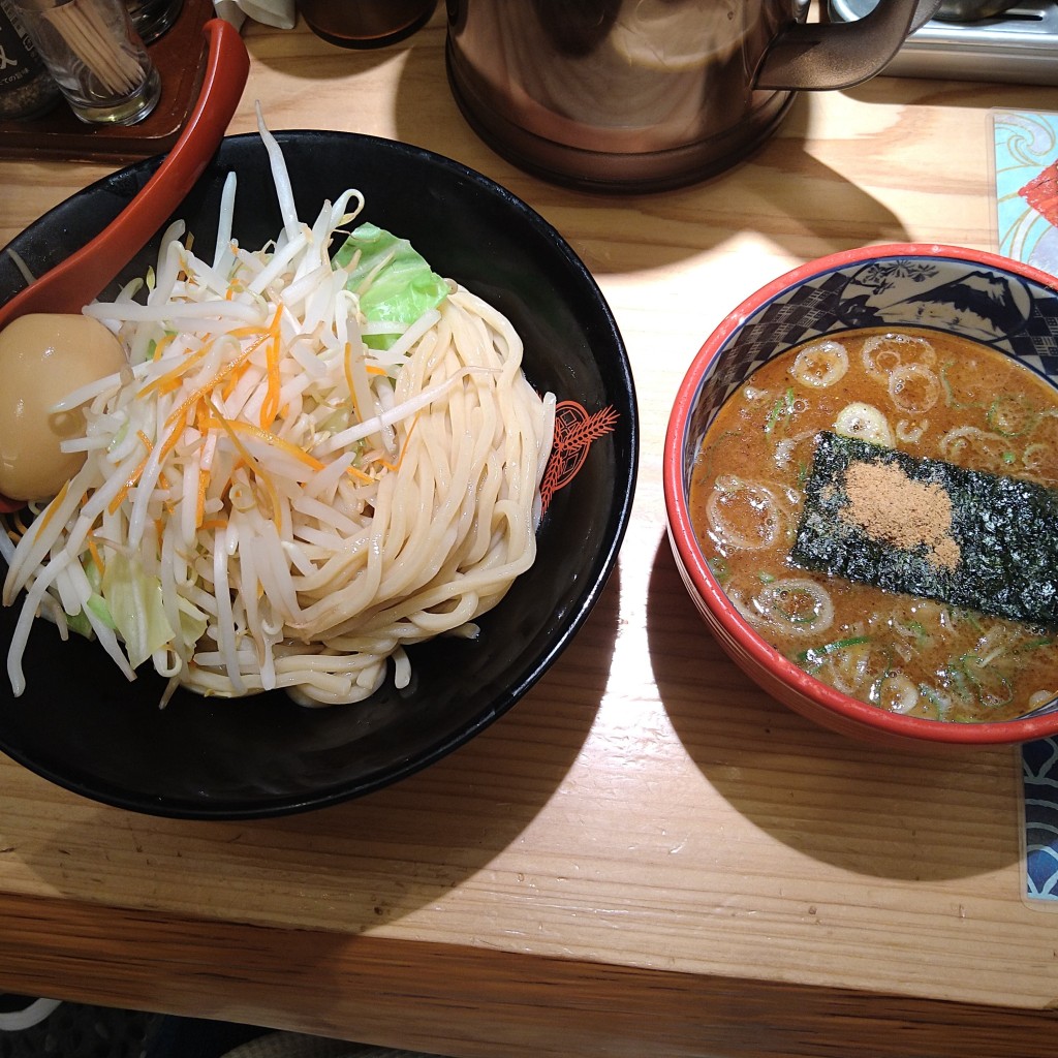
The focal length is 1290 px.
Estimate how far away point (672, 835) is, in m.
0.438
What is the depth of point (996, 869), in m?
0.432
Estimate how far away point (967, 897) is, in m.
0.429
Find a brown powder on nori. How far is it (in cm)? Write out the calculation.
Position in the image: (900, 510)
Edge pixels: (845, 474), (959, 549)
Apparent span = √((959 − 845)² + (549 − 474)²) = 136 px
Actual span ≈ 4.5 cm
Distance = focal length × actual span / apparent span = 1290 × 4.5 / 136 = 42.7 cm
